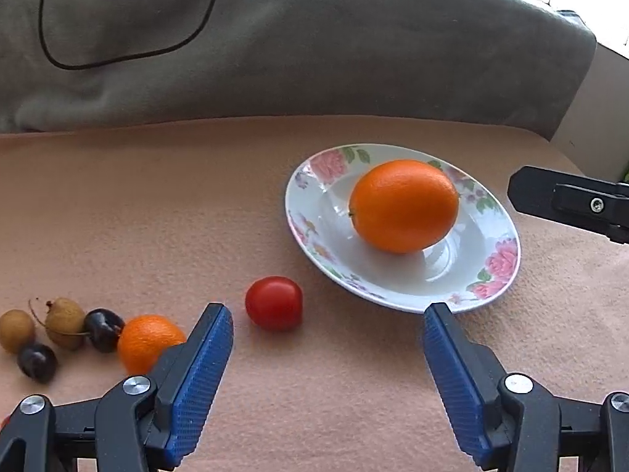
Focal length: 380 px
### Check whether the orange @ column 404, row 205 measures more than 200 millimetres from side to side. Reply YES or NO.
NO

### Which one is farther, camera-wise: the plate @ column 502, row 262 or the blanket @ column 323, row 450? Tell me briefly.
Probably the plate.

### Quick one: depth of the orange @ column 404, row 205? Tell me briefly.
Looks like 246 millimetres.

